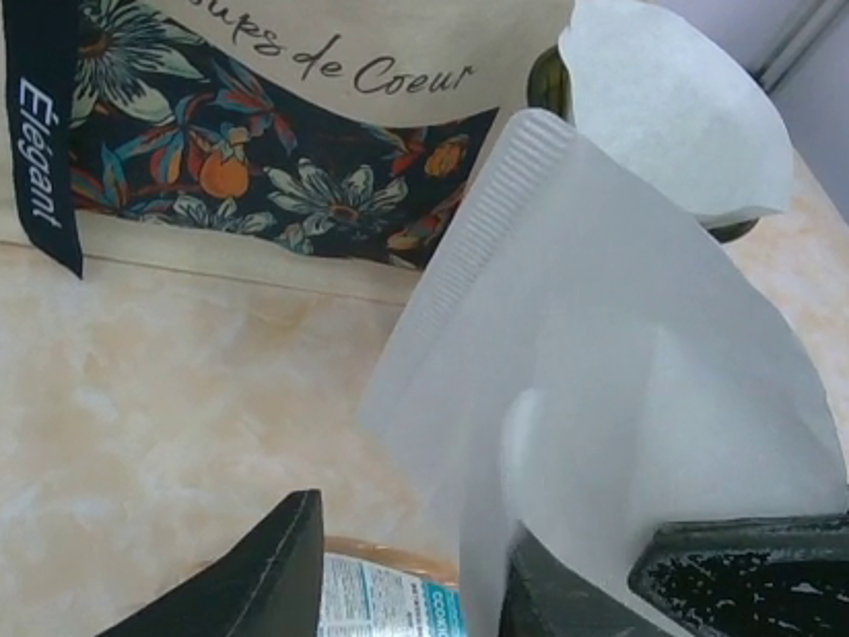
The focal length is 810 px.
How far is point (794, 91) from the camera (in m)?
0.807
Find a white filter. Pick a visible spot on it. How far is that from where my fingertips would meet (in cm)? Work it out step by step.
Where the fingertips would meet: at (392, 517), depth ~ 14.9 cm
White filter: at (666, 104), depth ~ 28.8 cm
Ahead = object depth - fingertip depth = 28.8 - 14.9 = 13.9 cm
Right of the fingertips ~ 10.0 cm
Down from the fingertips ~ -13.1 cm
Straight-line distance = sqrt(ahead**2 + right**2 + down**2) = sqrt(13.9**2 + 10.0**2 + (-13.1)**2) = 21.6 cm
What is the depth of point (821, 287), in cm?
64.9
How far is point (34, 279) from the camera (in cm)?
43.2
